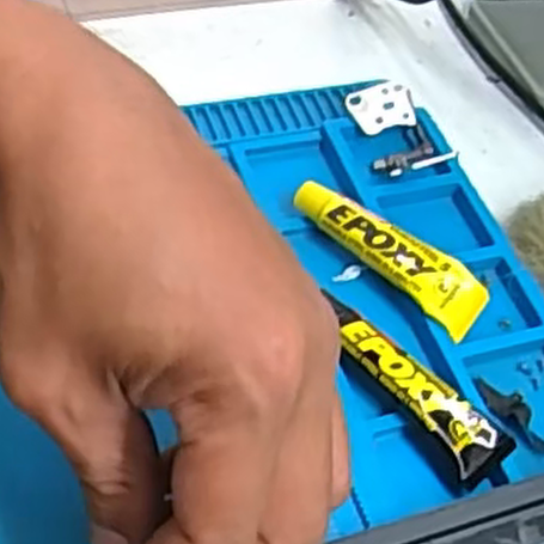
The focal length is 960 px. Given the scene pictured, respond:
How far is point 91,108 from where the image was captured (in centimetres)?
23.1

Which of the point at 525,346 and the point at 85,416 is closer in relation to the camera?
the point at 85,416

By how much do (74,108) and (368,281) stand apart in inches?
6.72

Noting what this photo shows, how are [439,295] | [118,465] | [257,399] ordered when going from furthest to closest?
[439,295], [118,465], [257,399]

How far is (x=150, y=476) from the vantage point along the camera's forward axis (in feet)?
0.813

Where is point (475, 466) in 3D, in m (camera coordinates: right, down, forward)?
(0.068, 0.065, 0.319)

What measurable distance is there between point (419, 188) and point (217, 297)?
203 millimetres

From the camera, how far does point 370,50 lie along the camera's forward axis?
46.7cm

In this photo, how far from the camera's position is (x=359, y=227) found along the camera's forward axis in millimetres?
368

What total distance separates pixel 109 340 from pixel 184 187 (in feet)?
0.132

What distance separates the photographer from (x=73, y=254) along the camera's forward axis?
218 mm

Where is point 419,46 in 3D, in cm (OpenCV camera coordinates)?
(7.2, -11.1, 47.5)

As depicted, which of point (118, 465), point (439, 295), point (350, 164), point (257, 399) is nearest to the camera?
point (257, 399)

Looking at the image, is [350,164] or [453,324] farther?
[350,164]

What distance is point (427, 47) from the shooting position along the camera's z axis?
47.8 centimetres

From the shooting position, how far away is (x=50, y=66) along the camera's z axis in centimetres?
23.5

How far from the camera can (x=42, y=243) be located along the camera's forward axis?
222mm

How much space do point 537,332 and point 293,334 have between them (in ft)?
0.560

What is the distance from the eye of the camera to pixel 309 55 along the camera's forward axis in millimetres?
463

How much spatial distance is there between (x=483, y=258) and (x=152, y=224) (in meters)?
0.201

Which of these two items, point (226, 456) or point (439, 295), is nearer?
point (226, 456)

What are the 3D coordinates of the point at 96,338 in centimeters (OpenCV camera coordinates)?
(-4.0, 1.5, 21.9)

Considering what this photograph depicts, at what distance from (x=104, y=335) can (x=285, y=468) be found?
0.059m
